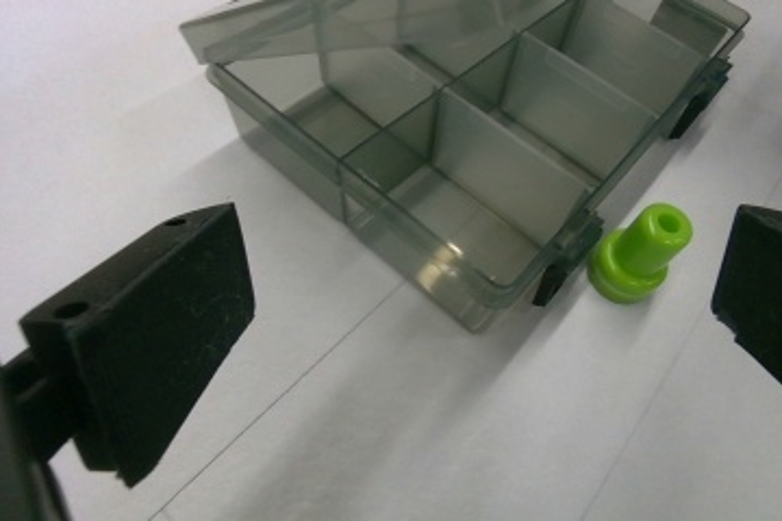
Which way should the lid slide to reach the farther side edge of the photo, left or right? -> right
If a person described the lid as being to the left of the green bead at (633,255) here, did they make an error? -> no
